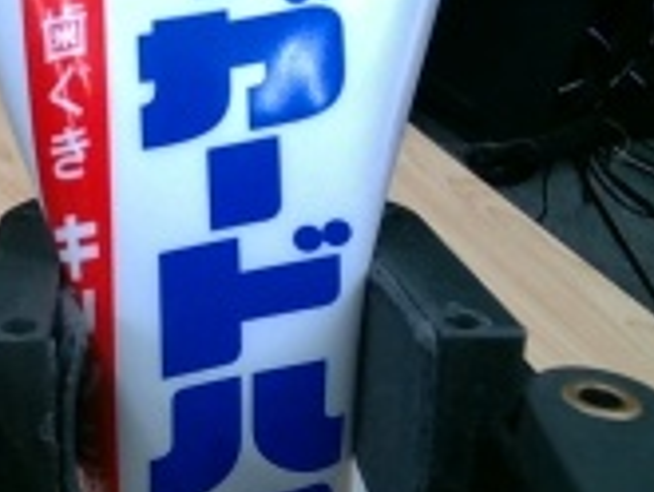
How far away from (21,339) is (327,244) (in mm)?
30

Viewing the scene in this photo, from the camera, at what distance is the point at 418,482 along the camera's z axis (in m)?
0.081

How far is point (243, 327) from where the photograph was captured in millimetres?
84

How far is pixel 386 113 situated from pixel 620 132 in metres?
2.022

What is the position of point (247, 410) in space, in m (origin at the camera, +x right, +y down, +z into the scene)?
(-0.008, 0.016, 0.088)

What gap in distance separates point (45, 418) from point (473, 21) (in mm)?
1767

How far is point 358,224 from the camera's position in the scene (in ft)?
0.277

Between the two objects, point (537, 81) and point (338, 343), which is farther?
point (537, 81)

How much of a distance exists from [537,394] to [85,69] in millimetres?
45

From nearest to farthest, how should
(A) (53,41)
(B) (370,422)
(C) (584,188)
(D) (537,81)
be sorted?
1. (A) (53,41)
2. (B) (370,422)
3. (D) (537,81)
4. (C) (584,188)

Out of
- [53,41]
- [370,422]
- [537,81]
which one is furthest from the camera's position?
[537,81]

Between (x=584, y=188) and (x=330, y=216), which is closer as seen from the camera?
(x=330, y=216)

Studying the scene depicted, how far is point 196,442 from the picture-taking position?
8.7 cm

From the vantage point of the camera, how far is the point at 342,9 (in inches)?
2.96

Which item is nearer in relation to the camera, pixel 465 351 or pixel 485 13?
pixel 465 351

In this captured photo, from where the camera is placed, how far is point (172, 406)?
8.5 centimetres

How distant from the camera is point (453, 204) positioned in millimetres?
511

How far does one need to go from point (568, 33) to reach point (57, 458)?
168.5 centimetres

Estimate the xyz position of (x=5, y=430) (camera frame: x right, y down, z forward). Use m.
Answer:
(-0.027, 0.016, 0.070)

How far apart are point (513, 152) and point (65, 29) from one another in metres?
1.783

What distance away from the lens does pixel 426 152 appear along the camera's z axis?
1.789 feet

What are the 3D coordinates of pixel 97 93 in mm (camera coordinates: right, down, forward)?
(-20, -13, 71)

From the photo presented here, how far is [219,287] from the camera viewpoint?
82mm
